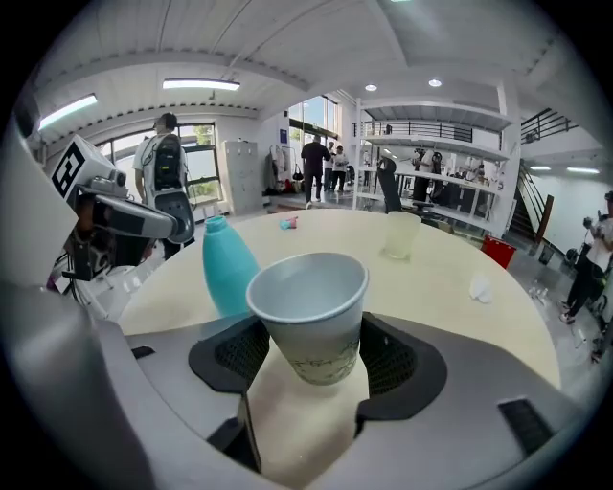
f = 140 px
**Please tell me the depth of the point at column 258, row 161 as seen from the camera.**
351cm

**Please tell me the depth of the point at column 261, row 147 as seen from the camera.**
377cm

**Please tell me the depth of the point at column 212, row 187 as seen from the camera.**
341cm

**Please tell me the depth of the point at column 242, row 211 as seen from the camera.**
363cm

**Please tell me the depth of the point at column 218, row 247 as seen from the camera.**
14cm

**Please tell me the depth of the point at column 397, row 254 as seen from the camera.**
32cm

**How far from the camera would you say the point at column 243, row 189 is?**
346cm

